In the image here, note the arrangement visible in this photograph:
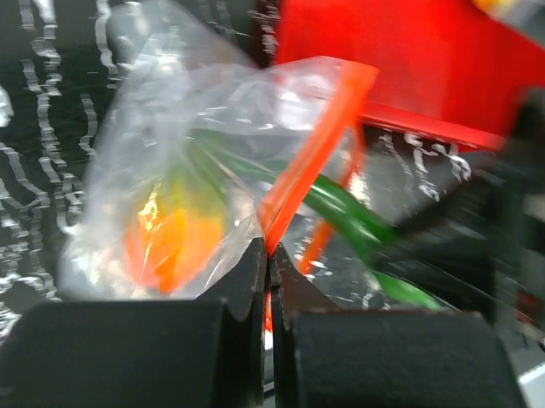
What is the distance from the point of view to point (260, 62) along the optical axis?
12.71 inches

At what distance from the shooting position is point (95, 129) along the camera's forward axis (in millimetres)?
289

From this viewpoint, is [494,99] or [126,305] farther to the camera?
[494,99]

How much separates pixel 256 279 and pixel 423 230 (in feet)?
0.415

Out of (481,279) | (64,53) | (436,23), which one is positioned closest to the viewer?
(481,279)

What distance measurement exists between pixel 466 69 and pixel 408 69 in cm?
7.7

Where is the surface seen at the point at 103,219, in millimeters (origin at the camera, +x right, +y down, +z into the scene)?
(-146, 13, 292)

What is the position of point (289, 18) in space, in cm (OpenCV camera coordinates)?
(1.7, -17.7, 32.2)

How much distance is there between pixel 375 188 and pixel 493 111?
172 millimetres

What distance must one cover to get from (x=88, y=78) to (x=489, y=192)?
306mm

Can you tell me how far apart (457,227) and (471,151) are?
0.900 ft

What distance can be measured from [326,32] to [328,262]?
23.2cm

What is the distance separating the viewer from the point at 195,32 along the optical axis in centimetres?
30.6

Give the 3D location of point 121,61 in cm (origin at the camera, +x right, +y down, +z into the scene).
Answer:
(-13.0, -12.3, 29.2)

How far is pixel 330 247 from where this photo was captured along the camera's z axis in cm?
35.4

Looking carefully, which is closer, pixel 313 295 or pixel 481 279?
pixel 313 295

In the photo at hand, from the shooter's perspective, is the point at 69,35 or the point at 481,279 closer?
the point at 481,279

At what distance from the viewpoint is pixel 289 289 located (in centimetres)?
9.6

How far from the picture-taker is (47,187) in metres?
0.282

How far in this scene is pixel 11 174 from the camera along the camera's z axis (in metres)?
0.274

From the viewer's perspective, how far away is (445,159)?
38.6cm

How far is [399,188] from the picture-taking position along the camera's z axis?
0.372 meters

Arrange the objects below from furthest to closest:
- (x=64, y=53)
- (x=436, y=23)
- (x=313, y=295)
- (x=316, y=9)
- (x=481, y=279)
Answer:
(x=436, y=23) → (x=316, y=9) → (x=64, y=53) → (x=481, y=279) → (x=313, y=295)
